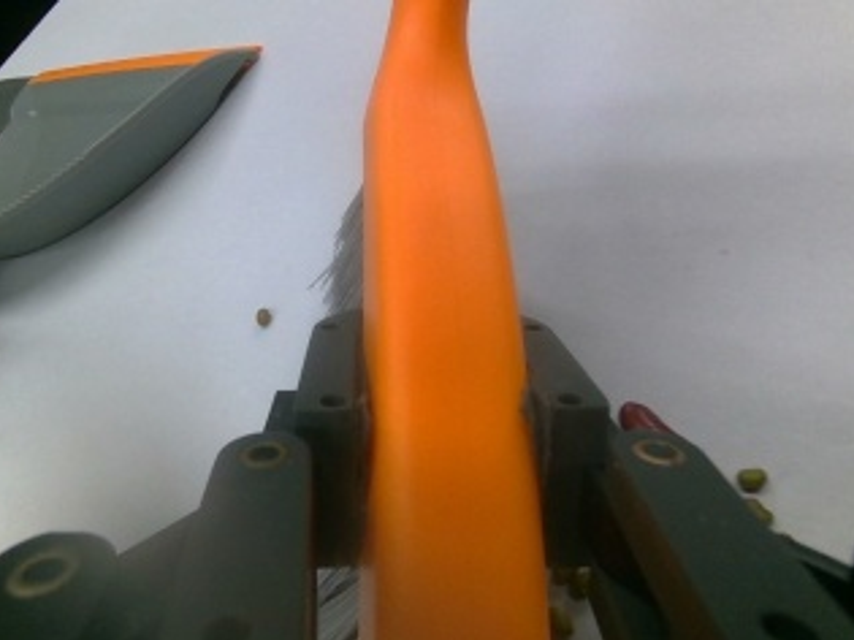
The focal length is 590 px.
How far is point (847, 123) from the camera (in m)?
0.137
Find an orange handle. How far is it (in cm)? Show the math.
Pixel: (435, 245)
Edges: (365, 328), (522, 323)
Apparent size = √((522 - 365)² + (328 - 323)²) = 157 px
Actual size ≈ 2.3 cm
Distance from the camera = focal length × actual size / apparent size = 590 × 2.3 / 157 = 8.6 cm
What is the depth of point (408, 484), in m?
0.073
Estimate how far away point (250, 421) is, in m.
0.160
